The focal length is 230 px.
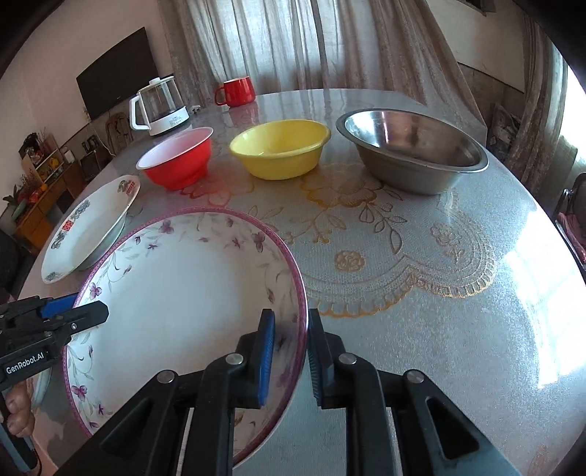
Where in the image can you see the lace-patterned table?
[421, 293]

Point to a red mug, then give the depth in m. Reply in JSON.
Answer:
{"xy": [236, 92], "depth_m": 0.514}

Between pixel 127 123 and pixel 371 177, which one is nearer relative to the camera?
pixel 371 177

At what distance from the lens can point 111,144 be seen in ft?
5.244

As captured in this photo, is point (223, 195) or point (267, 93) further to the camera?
point (267, 93)

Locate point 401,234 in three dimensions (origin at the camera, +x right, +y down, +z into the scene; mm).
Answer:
(94, -18, 170)

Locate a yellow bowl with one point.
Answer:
(278, 150)

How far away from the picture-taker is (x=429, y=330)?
0.118 meters

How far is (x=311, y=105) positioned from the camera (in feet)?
1.497

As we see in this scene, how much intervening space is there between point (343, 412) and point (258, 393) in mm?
65

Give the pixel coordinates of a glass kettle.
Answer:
(160, 106)

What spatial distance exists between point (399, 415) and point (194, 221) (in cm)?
19.7

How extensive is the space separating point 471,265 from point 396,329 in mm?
93

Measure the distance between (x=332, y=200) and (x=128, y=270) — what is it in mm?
207

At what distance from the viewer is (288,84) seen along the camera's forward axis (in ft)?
4.399

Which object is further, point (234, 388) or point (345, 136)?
point (345, 136)

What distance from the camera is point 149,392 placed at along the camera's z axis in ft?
0.180

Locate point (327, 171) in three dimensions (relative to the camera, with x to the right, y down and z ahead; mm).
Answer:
(46, -97, 243)

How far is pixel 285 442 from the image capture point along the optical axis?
0.090 metres

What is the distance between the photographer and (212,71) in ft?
4.070

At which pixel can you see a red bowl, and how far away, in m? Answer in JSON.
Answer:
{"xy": [179, 157], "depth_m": 0.219}

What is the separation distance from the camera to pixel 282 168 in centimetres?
21.7

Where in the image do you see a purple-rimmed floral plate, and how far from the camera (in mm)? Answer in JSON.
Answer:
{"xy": [182, 293], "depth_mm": 160}
